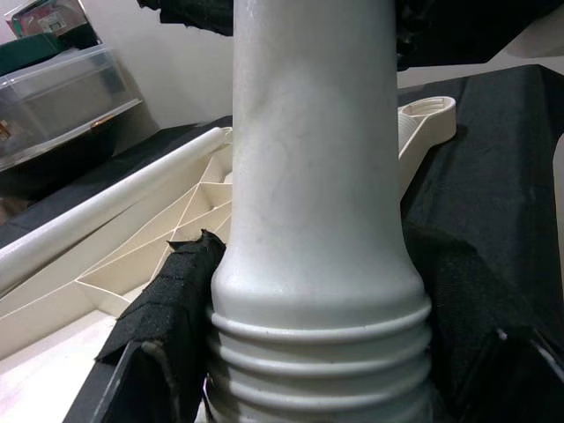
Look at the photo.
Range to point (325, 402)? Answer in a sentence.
Point (325, 402) appears at a camera distance of 6.0 cm.
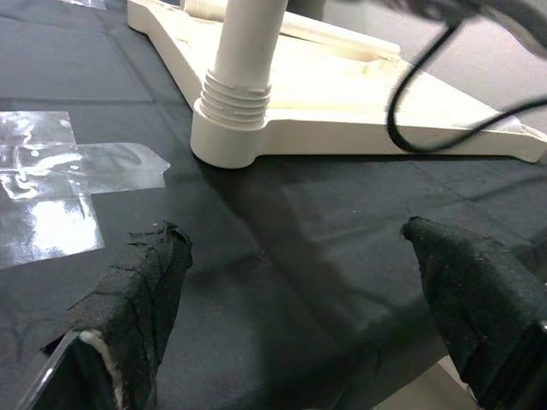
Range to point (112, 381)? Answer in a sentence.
Point (112, 381) appears at a camera distance of 6.2 cm.
